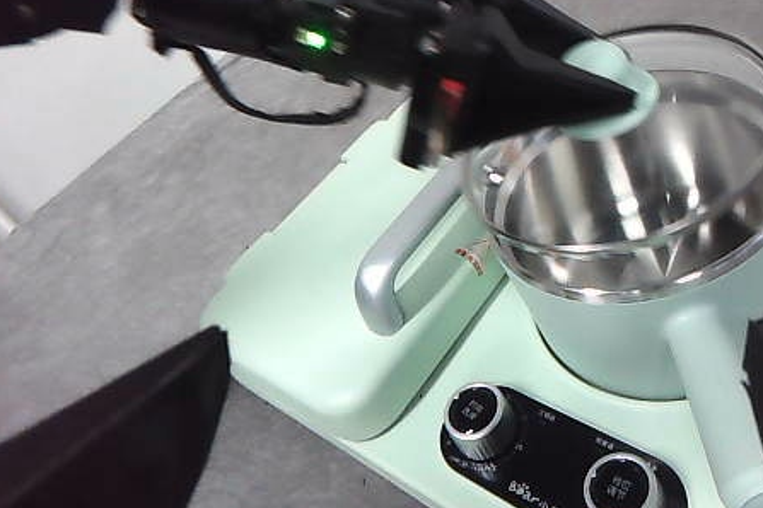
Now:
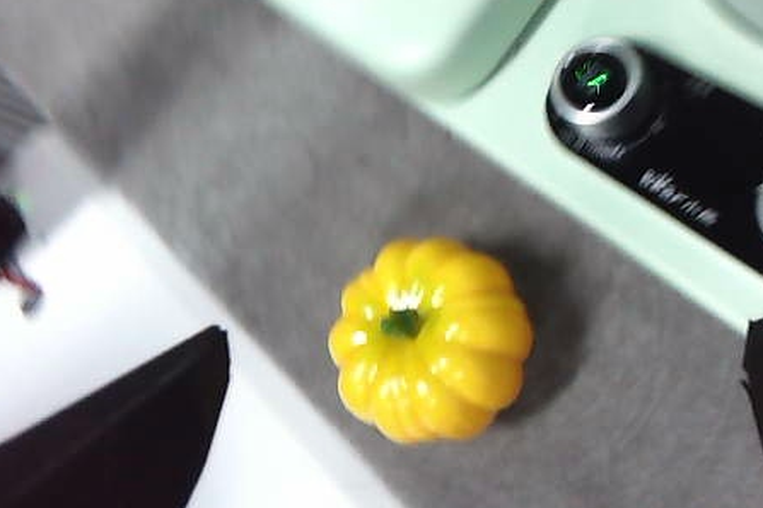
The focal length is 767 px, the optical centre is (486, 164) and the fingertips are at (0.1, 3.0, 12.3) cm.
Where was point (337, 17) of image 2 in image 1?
[289, 372]
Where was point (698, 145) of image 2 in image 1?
[547, 455]
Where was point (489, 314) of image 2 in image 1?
out of view
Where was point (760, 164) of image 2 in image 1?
[585, 461]
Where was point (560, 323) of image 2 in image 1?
out of view
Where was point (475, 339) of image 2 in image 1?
out of view
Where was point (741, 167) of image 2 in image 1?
[574, 467]
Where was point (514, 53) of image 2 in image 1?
[418, 400]
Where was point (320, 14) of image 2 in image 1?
[276, 370]
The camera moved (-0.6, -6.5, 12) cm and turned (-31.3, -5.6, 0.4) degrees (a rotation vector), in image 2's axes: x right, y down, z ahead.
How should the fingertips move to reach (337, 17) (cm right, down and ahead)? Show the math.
Same point in image 1: (289, 372)
Lens distortion: small
Corrected for the turn = (289, 372) rotated by (31.3, 5.6, -0.4) degrees = (368, -57)
Parallax in y = -57 - 17 = -74 px
Pixels from centre = -57 - 164 = -221 px
Depth = (focal length * move down - pixels from centre * move ahead) / parallax = (767 * (-6.5) - (-221) * 12) / (-74) = (-4985.5 - (-2652)) / (-74) = -2333.5 / (-74) = 31.5 cm
Right of the camera = (x - centre x) * depth / focal length = (337 - 486) * 31.5 / 767 = -6.1 cm
Down from the camera = (y - centre y) * depth / focal length = (17 - 164) * 31.5 / 767 = -6.0 cm
From the fingertips = (right, down, depth) - fingertips = (-6.1, -6.0, 31.5) - (0.1, 3.0, 12.3) = (-6.2, -9.0, 19.2) cm
Between the fingers? no
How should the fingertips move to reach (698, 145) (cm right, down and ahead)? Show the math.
Same point in image 1: (547, 455)
Lens distortion: small
Corrected for the turn = (547, 455) rotated by (31.3, 5.6, -0.4) degrees = (621, 21)
Parallax in y = 21 - 145 = -124 px
Pixels from centre = 21 - 164 = -143 px
Depth = (focal length * move down - pixels from centre * move ahead) / parallax = (767 * (-6.5) - (-143) * 12) / (-124) = (-4985.5 - (-1716)) / (-124) = -3269.5 / (-124) = 26.4 cm
Right of the camera = (x - centre x) * depth / focal length = (698 - 486) * 26.4 / 767 = 7.3 cm
Down from the camera = (y - centre y) * depth / focal length = (145 - 164) * 26.4 / 767 = -0.7 cm
From the fingertips = (right, down, depth) - fingertips = (7.3, -0.7, 26.4) - (0.1, 3.0, 12.3) = (7.2, -3.7, 14.1) cm
Between the fingers? no
